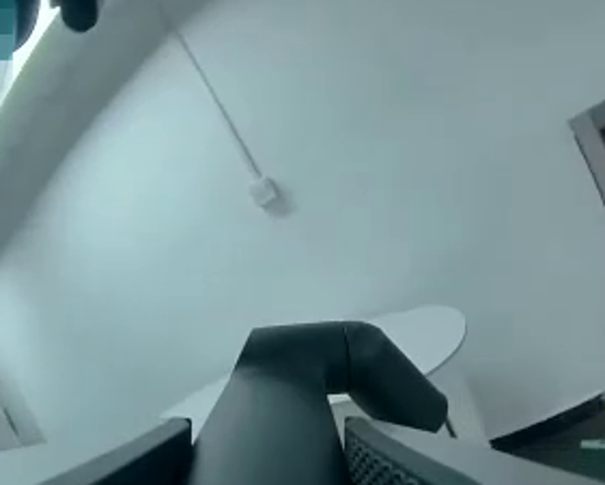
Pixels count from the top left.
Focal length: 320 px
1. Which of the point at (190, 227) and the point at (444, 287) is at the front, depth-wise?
the point at (444, 287)
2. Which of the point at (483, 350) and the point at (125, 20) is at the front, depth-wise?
the point at (483, 350)
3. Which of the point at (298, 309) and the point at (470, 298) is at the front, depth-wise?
the point at (470, 298)
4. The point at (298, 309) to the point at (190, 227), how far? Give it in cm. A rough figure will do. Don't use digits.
sixty centimetres
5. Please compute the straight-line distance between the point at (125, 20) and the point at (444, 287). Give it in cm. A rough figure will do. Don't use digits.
one hundred ninety-one centimetres
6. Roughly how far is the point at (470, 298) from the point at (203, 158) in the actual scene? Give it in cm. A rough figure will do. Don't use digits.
one hundred seventeen centimetres
